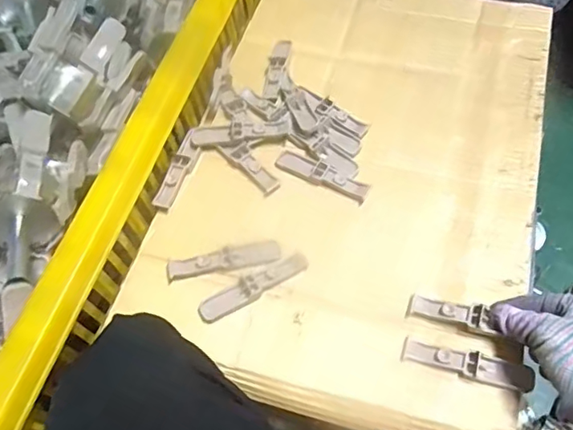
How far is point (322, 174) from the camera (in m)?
0.498
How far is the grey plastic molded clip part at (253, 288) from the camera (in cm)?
44.9
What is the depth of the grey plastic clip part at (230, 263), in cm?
46.3
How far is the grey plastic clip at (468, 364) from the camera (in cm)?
40.5
